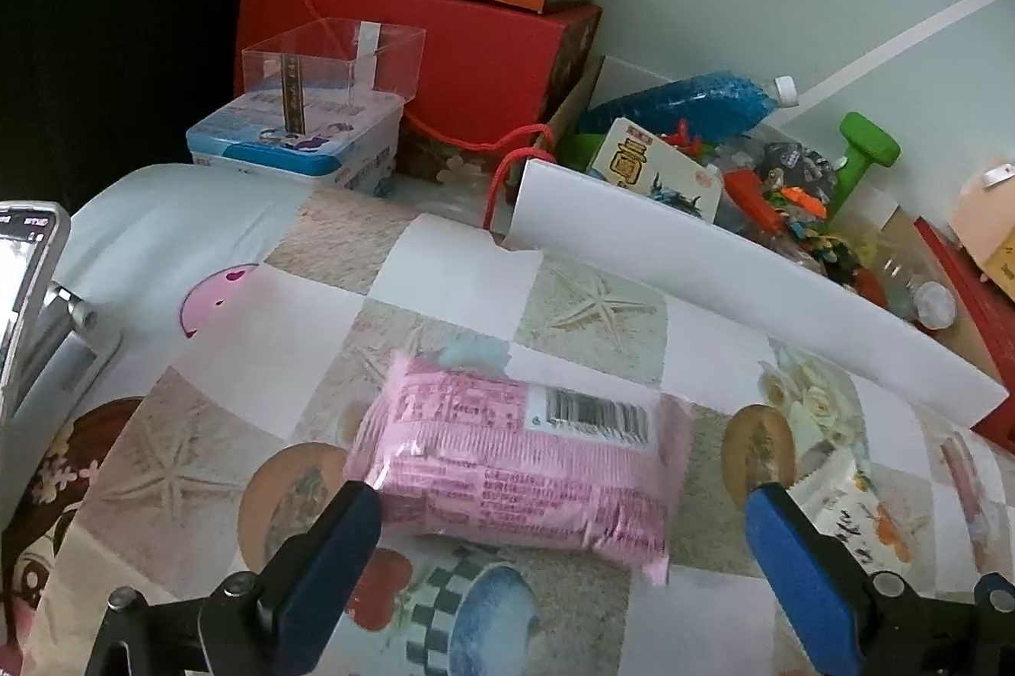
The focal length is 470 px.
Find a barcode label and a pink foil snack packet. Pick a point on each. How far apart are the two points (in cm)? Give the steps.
Barcode label: at (563, 412), depth ≈ 13.3 cm
Pink foil snack packet: at (496, 460), depth ≈ 12.0 cm
Gap across the image ≈ 2.1 cm
Depth gap = 13.3 - 12.0 = 1.3 cm
Straight-line distance = √(gap across the image² + depth gap²) = √(2.1² + 1.3²) = 2.5 cm
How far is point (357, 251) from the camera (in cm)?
18.5
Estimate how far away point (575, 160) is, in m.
0.340
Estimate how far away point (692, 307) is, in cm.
22.4
